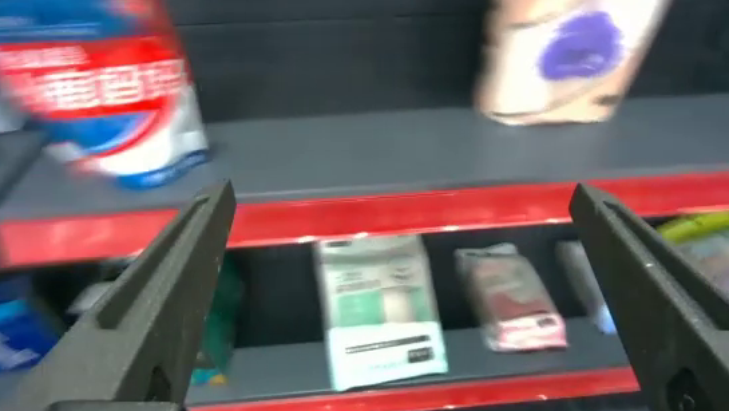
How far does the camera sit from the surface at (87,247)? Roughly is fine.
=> About 42 cm
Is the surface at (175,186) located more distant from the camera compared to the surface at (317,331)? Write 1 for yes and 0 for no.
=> 0
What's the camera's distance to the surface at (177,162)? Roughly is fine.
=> About 42 cm
